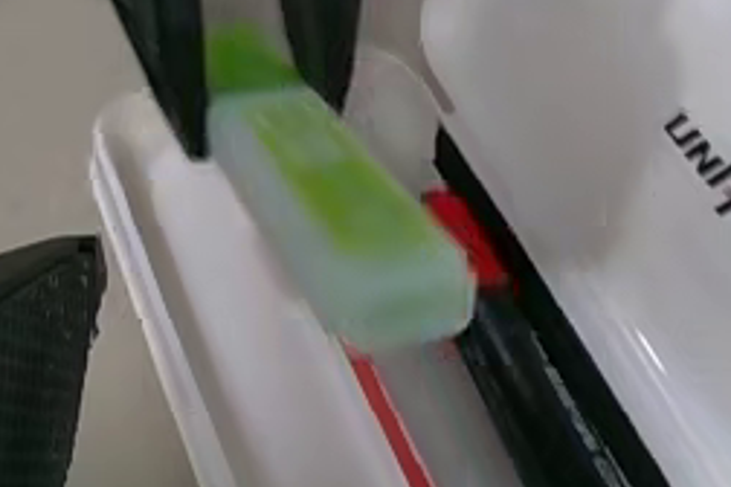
Does a leftward nudge carry the lid toward the centre or away from the centre of the image?
A. toward the centre
B. away from the centre
A
Should a rope on the lid be pulled rightwards to centre it in the frame?
A. yes
B. no
B
